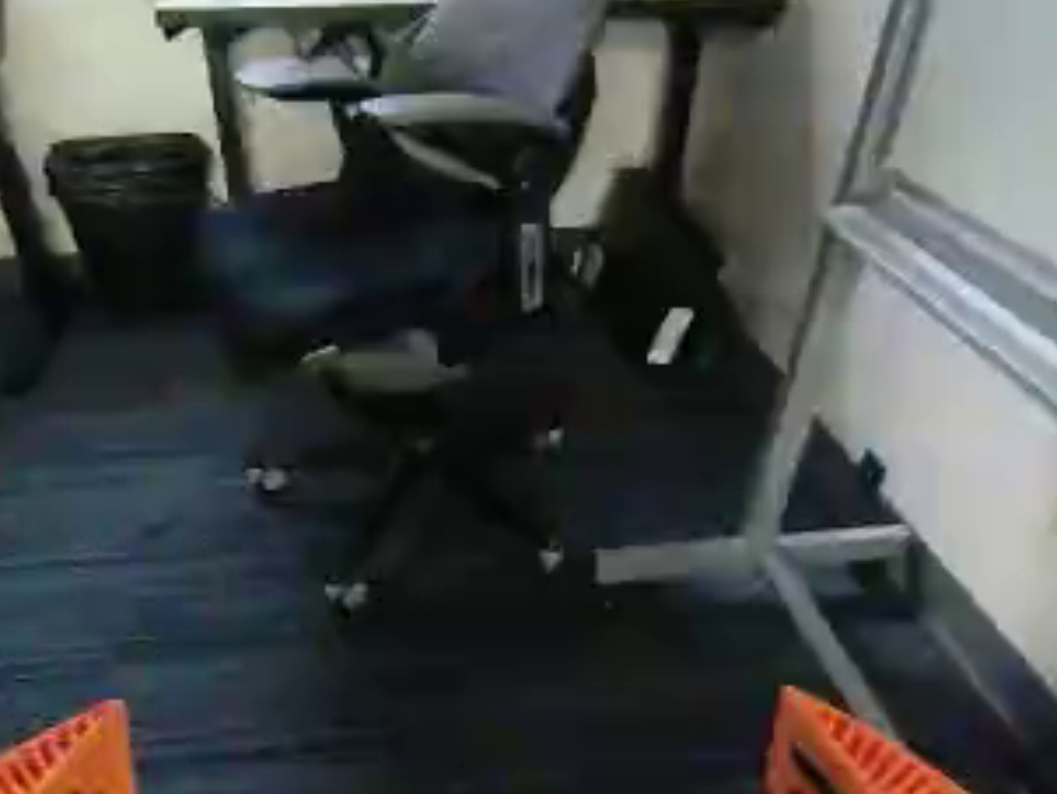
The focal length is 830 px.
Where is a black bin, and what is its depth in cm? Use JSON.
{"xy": [134, 222], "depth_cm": 204.3}
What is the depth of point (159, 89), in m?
2.093
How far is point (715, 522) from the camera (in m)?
1.579
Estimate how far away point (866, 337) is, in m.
1.506
